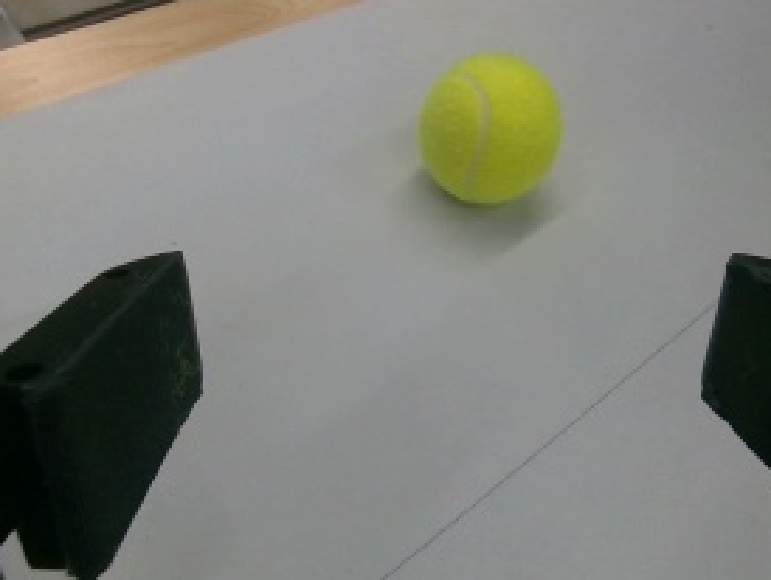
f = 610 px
[request] Wider than 1.1 inches? I mean the tennis ball located at (491, 111).
[reply] yes
[request] Looking at this photo, what's the depth of the tennis ball located at (491, 111)?
[reply] about 10.0 inches
